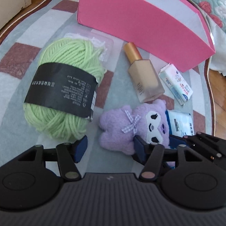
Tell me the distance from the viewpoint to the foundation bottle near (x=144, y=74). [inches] 8.6 in
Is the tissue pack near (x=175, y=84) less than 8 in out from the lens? no
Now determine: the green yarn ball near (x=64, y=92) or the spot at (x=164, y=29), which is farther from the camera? the spot at (x=164, y=29)
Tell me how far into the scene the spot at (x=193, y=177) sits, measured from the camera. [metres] 0.055 m
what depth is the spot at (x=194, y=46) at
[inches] 8.3 in
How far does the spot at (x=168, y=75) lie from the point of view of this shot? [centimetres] 25.3 cm
